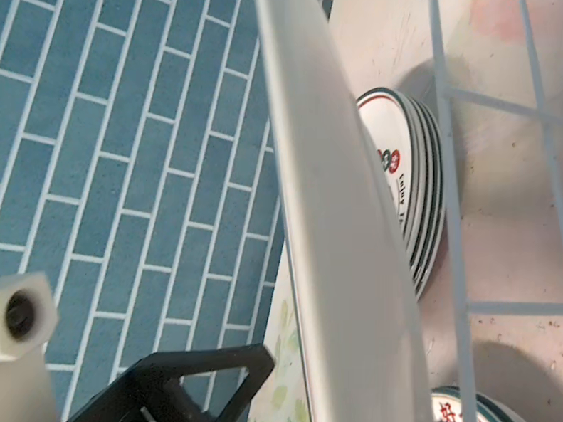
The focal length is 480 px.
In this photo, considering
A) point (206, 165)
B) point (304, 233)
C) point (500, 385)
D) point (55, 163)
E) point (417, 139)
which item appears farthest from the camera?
point (206, 165)

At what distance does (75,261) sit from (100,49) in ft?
0.85

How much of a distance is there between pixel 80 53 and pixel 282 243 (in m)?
0.36

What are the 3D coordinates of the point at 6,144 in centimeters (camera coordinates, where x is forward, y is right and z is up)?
(68.6, -31.6, 8.0)

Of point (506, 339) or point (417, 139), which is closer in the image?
point (506, 339)

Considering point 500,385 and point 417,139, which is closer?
point 500,385

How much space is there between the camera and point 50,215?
0.70 meters

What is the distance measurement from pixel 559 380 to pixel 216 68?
63.8 centimetres

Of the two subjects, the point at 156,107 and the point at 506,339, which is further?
the point at 156,107

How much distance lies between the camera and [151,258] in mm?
731

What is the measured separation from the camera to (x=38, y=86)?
69.4cm

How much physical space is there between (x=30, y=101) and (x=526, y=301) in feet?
2.11

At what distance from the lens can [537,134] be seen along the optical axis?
0.27 metres

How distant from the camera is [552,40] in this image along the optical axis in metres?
0.27

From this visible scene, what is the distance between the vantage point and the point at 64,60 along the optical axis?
700 mm

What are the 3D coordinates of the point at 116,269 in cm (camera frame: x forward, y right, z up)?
(71.9, -20.3, -6.9)

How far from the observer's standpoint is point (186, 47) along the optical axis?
74.0 centimetres

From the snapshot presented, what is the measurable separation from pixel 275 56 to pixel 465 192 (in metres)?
0.29

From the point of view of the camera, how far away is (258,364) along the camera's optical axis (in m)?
0.26

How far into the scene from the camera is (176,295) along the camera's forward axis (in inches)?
29.05

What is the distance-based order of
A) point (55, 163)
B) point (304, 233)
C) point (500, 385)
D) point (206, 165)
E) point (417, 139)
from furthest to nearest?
1. point (206, 165)
2. point (55, 163)
3. point (417, 139)
4. point (500, 385)
5. point (304, 233)

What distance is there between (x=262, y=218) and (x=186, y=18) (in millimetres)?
294

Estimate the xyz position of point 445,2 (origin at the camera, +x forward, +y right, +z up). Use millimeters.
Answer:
(408, 149, 179)
